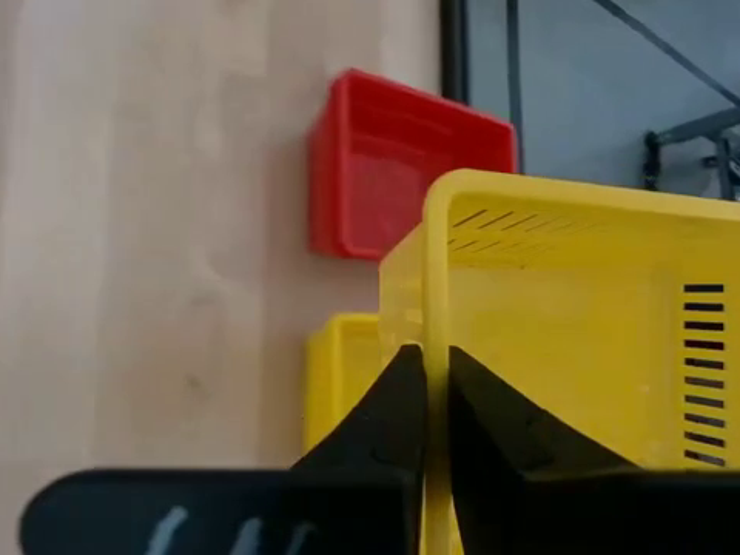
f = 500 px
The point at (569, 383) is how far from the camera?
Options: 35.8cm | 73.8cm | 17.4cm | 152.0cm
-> 17.4cm
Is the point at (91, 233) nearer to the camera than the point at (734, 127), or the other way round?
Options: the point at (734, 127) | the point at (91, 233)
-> the point at (91, 233)
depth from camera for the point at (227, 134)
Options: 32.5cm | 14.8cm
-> 32.5cm
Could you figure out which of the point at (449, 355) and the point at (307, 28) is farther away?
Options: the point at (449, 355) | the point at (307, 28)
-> the point at (307, 28)
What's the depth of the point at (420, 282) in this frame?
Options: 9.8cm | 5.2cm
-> 9.8cm
